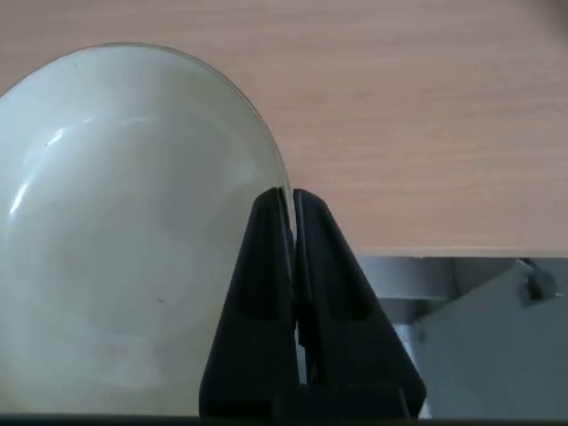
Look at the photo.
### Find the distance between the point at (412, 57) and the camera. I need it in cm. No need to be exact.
31 cm

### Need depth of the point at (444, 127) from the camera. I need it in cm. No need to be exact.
29 cm

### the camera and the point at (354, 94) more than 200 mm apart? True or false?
true

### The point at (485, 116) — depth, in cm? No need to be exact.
29 cm

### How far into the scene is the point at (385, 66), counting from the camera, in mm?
308 mm

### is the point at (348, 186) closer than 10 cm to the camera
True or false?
false

